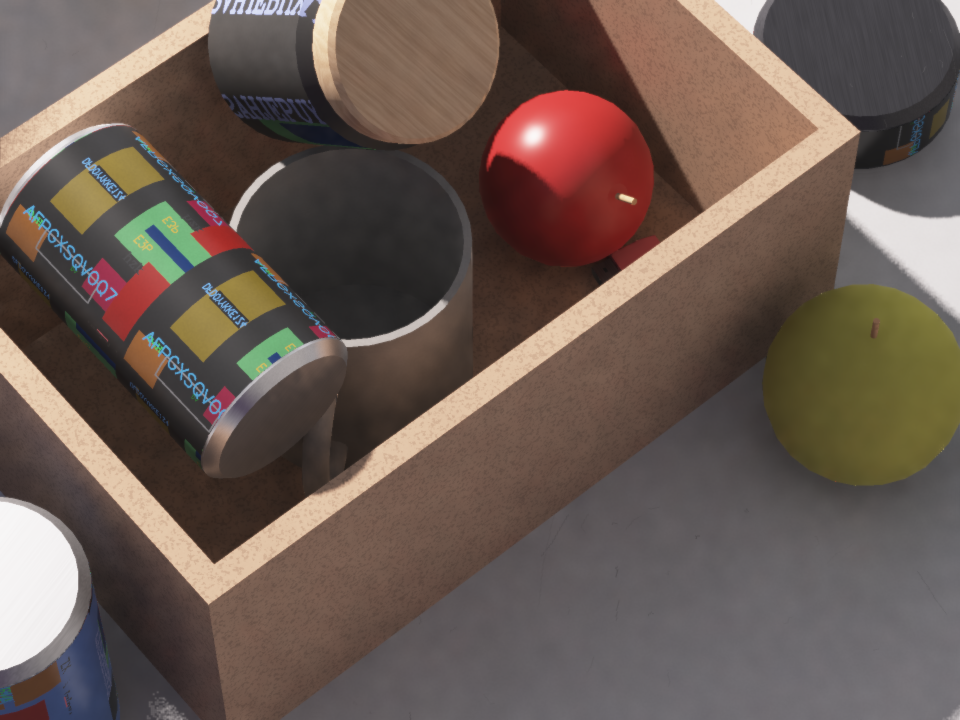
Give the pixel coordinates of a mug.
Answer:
[369,282]

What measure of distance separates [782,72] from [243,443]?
24.9 cm

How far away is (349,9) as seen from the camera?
112.9cm

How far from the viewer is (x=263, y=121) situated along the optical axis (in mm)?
1196

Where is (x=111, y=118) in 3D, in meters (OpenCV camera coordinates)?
(-0.137, -0.090, 1.207)

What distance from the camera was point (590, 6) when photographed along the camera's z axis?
128.2 centimetres

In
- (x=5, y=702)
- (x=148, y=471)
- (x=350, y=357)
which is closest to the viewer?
(x=5, y=702)

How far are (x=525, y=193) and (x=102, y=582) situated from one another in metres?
0.22

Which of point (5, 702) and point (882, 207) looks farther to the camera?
point (882, 207)

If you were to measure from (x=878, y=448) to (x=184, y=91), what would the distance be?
0.29 meters

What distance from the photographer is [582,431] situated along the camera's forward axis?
1.20 m

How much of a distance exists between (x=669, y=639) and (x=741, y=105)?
0.664ft

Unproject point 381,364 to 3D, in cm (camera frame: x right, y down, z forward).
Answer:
(-3.6, 0.2, 117.8)

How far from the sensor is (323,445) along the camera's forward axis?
3.831ft

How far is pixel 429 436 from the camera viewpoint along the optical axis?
1.12m

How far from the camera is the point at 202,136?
49.59 inches

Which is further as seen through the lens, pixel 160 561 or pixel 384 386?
pixel 384 386

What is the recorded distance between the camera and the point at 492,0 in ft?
4.40
